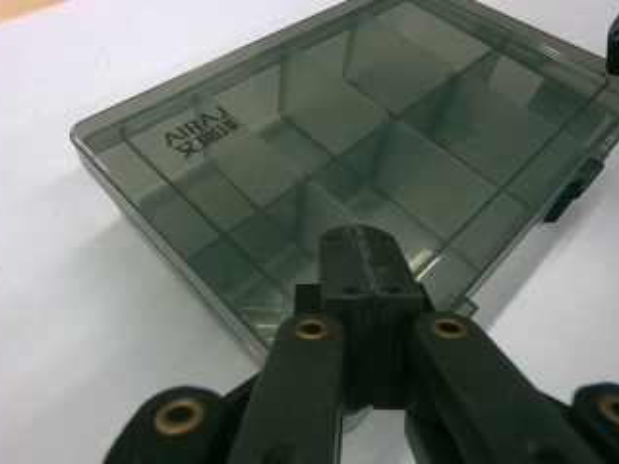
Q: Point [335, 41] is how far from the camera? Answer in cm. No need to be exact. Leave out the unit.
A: 21
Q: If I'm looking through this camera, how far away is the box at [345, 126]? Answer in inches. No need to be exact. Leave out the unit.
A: 7
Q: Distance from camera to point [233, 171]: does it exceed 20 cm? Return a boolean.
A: False
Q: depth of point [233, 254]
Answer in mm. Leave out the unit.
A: 136
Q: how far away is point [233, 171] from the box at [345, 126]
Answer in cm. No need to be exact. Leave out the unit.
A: 7
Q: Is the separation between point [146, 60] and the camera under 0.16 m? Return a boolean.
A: False
